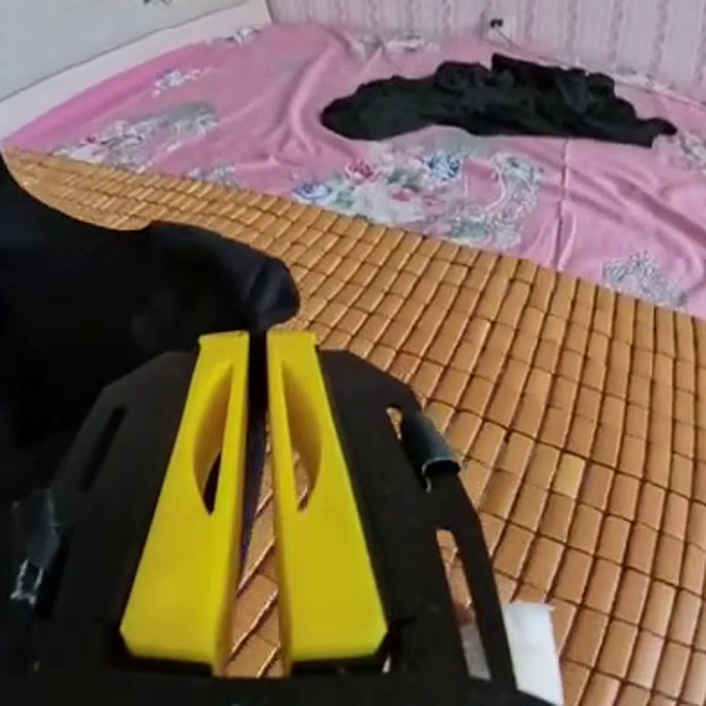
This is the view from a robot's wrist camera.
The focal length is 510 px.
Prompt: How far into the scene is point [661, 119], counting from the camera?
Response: I'd estimate 97.6 cm.

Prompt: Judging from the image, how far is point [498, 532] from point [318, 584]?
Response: Roughly 37.6 cm.

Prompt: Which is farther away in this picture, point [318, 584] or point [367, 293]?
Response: That's point [367, 293].

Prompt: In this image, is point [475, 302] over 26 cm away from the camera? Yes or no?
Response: Yes

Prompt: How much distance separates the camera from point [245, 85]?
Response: About 119.3 cm from the camera.

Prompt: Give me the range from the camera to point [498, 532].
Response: It's 40.2 cm away.

